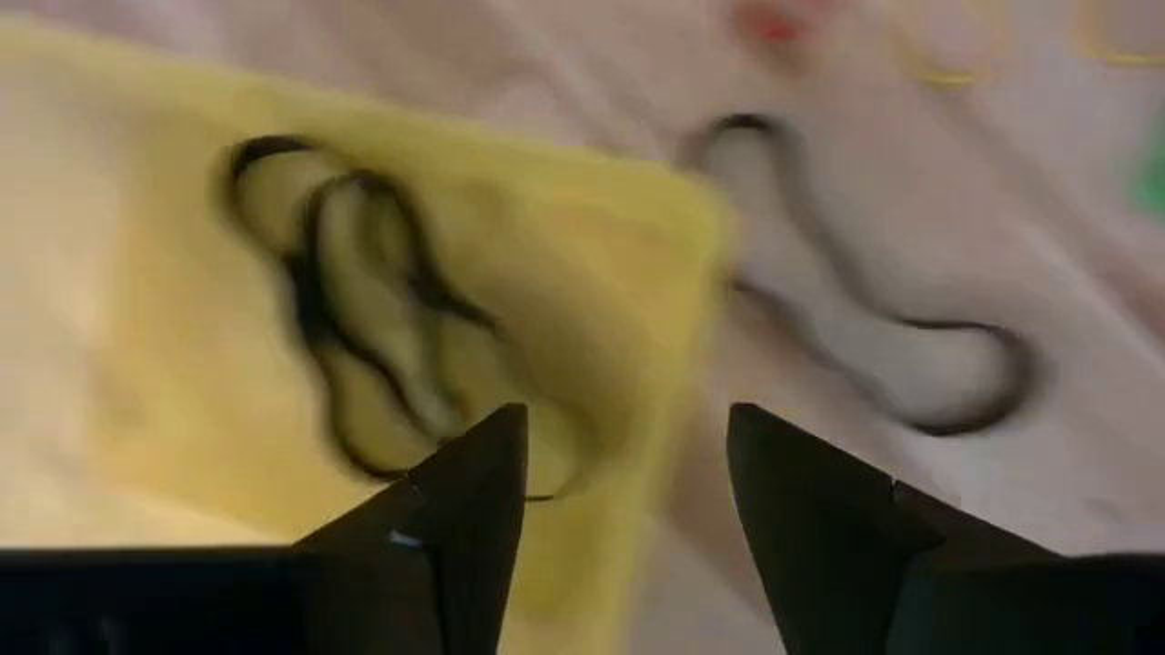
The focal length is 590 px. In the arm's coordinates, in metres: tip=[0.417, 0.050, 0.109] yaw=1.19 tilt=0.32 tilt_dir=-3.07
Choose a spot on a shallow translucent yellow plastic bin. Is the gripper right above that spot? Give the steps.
Shallow translucent yellow plastic bin: at (579, 239)
Where the gripper would land: (659, 363)
Error right in the image ≈ -0.031 m
Error up in the image ≈ 0.048 m
Image right, in the arm's axes = (cos(yaw), sin(yaw)) = (cos(1.19), sin(1.19)) = (0.372, 0.928)
Image up, in the arm's axes = (-sin(yaw), cos(yaw)) = (-0.928, 0.372)
Move = error right × image right + error up × image up = -0.031 × (0.372, 0.928) + 0.048 × (-0.928, 0.372) = (-0.056, -0.011) m
Goal = tip + move = (0.417, 0.050) + (-0.056, -0.011) = (0.361, 0.039) m
Length of the move = √((-0.056)² + (-0.011)²) = 0.057 m
Lined up (within 0.02 m)? 0.057 ≥ 0.02, so no
